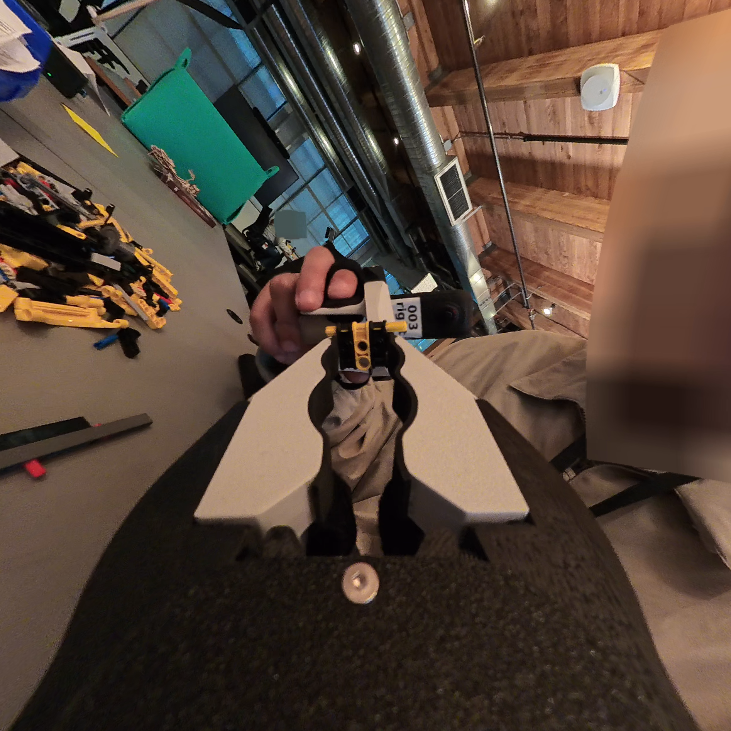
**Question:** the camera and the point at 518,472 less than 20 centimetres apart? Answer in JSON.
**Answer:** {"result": true}

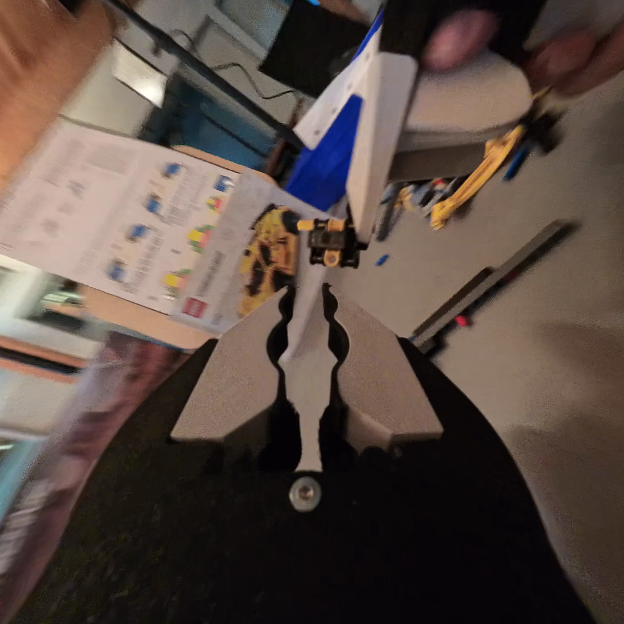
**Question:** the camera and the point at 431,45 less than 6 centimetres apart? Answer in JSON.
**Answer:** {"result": false}

